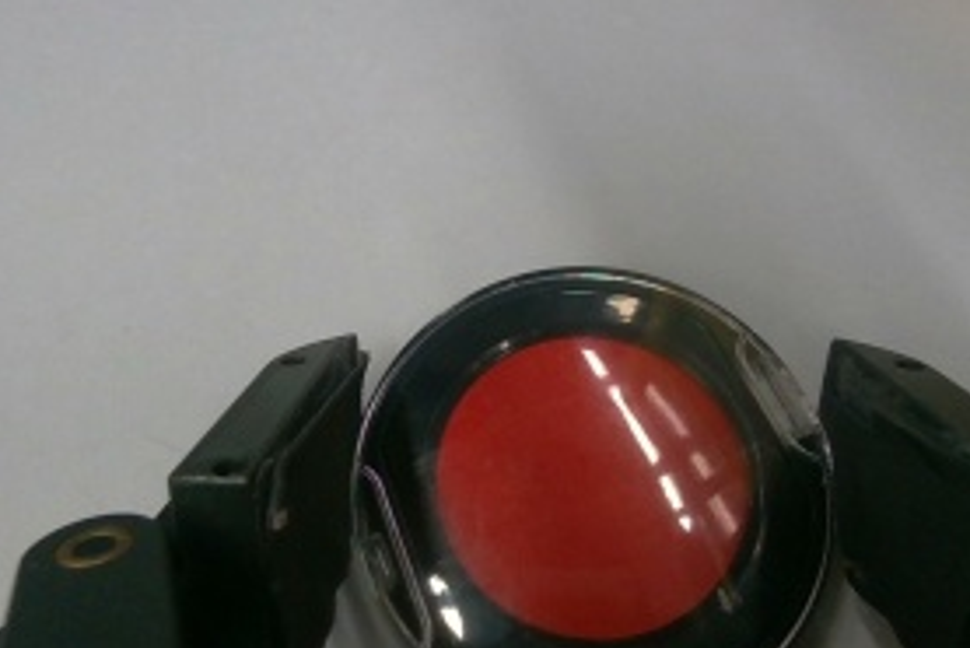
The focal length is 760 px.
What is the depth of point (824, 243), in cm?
12.2
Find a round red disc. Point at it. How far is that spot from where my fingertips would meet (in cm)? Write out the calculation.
Where the fingertips would meet: at (573, 397), depth ≈ 11.2 cm
Round red disc: at (586, 513), depth ≈ 9.4 cm
Forward = object depth − fingertip depth = 9.4 − 11.2 = -1.8 cm
Right of the fingertips ≈ 0.0 cm
Down from the fingertips ≈ 1.3 cm
Straight-line distance = √(forward² + right² + down²) = √((-1.8)² + 0.0² + 1.3²) = 2.2 cm
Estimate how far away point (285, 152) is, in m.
0.131
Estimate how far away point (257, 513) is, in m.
0.063
